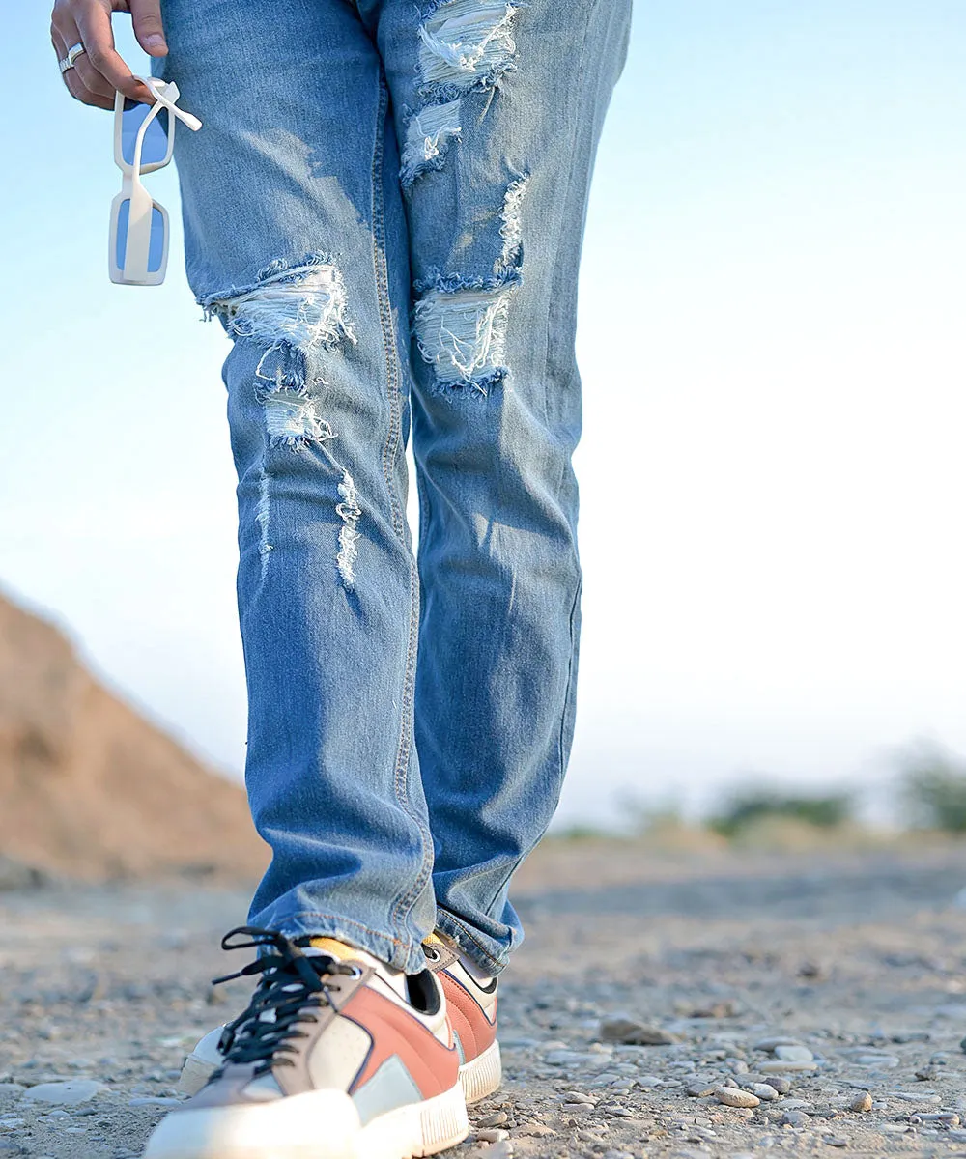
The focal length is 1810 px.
Please work out how wide the sneaker located at 461,1013 is. In feet, please. Answer: 0.4 feet.
Longest visible extent of the blue tinted lens located at 151,245 in feet? Answer: 0.2 feet.
What's the z-distance of the white sunglasses from the camera in feet? Answer: 4.2 feet.
Check the length of the white sunglasses. In feet, please. Answer: 0.5 feet.
Estimate the actual length of the small pebble located at 64,1091. In feet, please. Answer: 0.2 feet.
